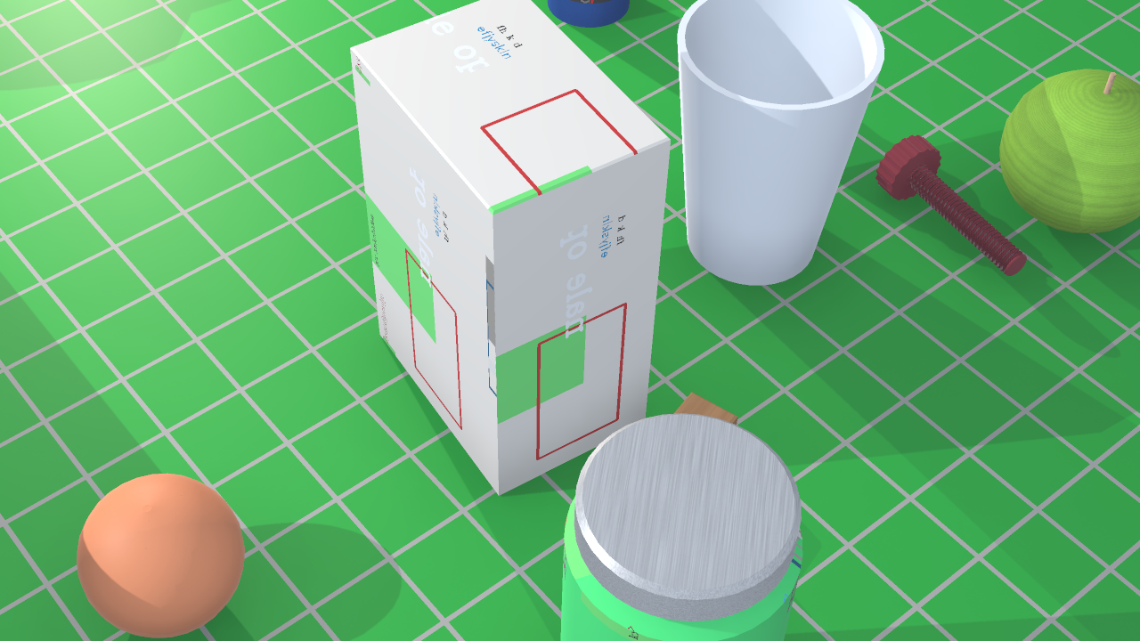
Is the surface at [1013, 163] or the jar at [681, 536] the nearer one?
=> the jar at [681, 536]
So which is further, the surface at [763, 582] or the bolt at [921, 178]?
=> the bolt at [921, 178]
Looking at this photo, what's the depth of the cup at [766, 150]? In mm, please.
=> 613 mm
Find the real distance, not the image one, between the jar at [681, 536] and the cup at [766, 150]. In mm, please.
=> 224 mm
